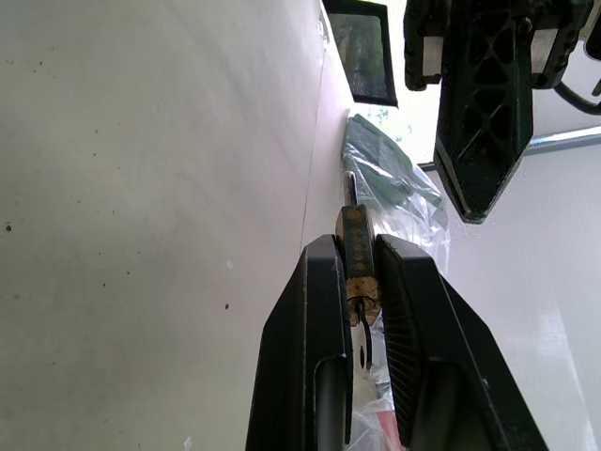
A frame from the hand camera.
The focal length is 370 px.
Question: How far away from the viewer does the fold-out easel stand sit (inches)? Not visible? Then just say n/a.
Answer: n/a

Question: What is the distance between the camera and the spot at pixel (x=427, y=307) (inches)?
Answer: 2.6 in

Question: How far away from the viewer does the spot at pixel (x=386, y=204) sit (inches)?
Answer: 21.4 in

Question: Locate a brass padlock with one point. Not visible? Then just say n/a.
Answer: (x=355, y=231)

